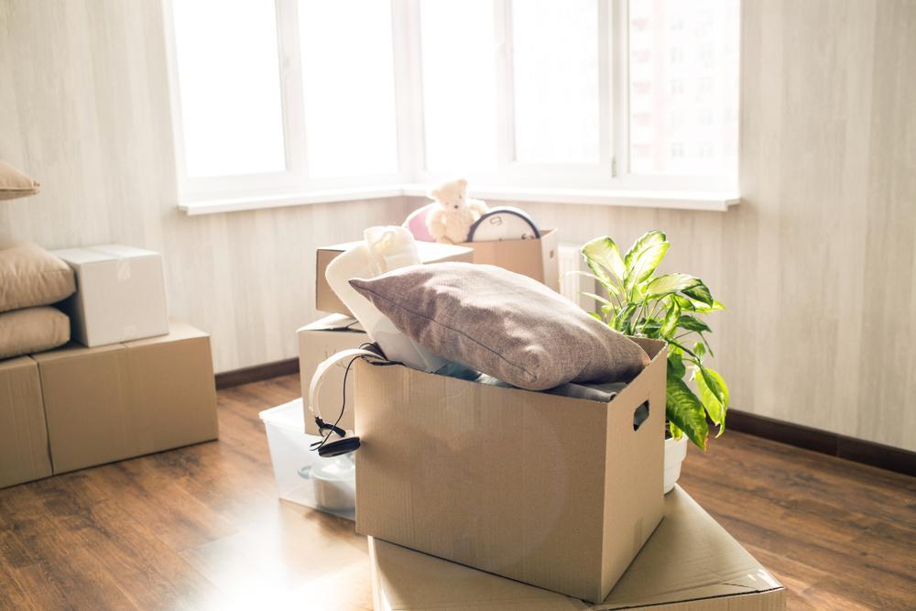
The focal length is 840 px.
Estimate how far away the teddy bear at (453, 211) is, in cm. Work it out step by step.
Endpoints: (457, 178), (457, 244)
True size ≈ 21.6 cm
Size in pixels = 244 - 178 = 66 px
Distance from the camera = focal length * true size / size in pixels = 840 * 21.6 / 66 = 274.9 cm
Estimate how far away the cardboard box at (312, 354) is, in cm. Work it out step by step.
Endpoints: (342, 314), (348, 432)
True size ≈ 28.8 cm
Size in pixels = sqrt((348 - 342)^2 + (432 - 314)^2) = 118 px
Distance from the camera = focal length * true size / size in pixels = 840 * 28.8 / 118 = 205.0 cm
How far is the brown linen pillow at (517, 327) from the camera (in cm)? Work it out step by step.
Endpoints: (357, 278), (622, 381)
True size ≈ 36.8 cm
Size in pixels = sqrt((622 - 357)^2 + (381 - 278)^2) = 284 px
Distance from the camera = focal length * true size / size in pixels = 840 * 36.8 / 284 = 108.8 cm
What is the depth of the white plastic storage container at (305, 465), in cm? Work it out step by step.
Endpoints: (299, 398), (328, 513)
True size ≈ 32.4 cm
Size in pixels = sqrt((328 - 299)^2 + (513 - 398)^2) = 119 px
Distance from the camera = focal length * true size / size in pixels = 840 * 32.4 / 119 = 228.7 cm
